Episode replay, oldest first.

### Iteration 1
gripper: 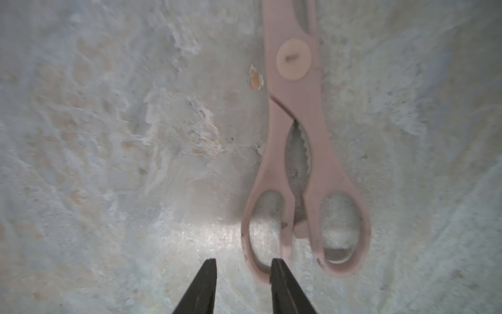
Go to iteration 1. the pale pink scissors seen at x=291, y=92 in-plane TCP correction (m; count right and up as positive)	0.023, 0.078

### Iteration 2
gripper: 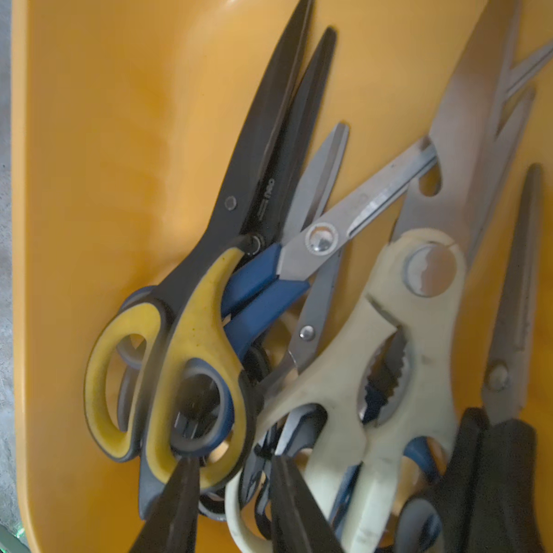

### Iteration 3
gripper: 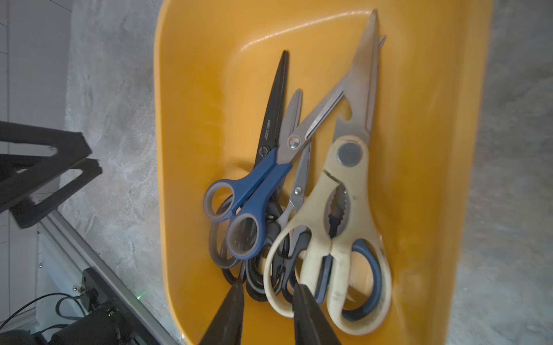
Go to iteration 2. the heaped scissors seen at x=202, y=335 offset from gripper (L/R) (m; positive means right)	-0.013
